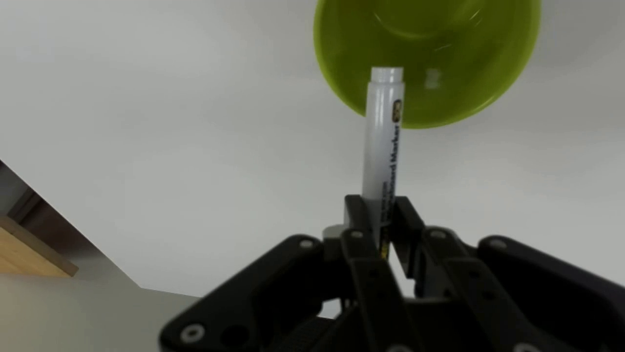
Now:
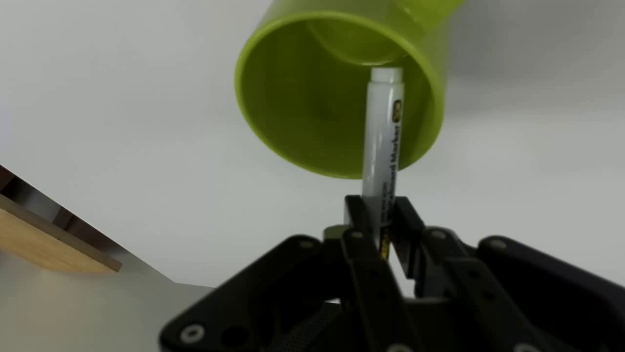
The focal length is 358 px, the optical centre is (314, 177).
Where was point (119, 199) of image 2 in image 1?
[104, 181]
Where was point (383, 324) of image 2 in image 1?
on the gripper
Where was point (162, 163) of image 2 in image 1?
[164, 140]
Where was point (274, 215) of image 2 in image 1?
[275, 207]
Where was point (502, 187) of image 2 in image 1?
[520, 184]
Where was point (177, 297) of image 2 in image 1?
[137, 309]
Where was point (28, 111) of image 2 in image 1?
[25, 68]
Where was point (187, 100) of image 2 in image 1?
[211, 67]
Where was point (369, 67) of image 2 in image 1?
[417, 40]
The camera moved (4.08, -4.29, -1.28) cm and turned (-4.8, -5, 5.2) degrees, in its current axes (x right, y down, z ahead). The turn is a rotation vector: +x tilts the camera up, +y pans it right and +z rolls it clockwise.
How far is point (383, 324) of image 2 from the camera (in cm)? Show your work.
Match in image 1: it moves with the camera, so can't triangulate
Depth ~ 7.7 cm
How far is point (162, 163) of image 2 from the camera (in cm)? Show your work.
Match in image 1: (164, 140)
Lens distortion: small
With the camera's turn undone = (164, 140) rotated by (4.8, 5, -5.2) degrees = (194, 123)
Parallax in y = 123 - 163 = -40 px
Pixels from centre = 123 - 177 = -54 px
Depth = (focal length * move down - pixels from centre * move ahead) / parallax = (358 * (-4.29) - (-54) * (-1.28)) / (-40) = (-1535.82 - 69.12) / (-40) = -1604.94 / (-40) = 40.1 cm
